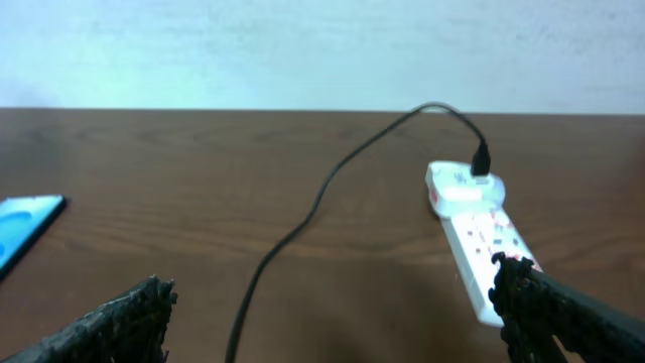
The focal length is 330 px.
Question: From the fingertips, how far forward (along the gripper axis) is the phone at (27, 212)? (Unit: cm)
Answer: 25.1

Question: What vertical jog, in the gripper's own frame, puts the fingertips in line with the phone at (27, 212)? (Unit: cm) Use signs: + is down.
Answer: 11.8

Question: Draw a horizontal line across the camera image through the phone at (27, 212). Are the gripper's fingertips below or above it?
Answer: below

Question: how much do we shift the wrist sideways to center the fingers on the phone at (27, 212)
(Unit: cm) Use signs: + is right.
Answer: -33.9

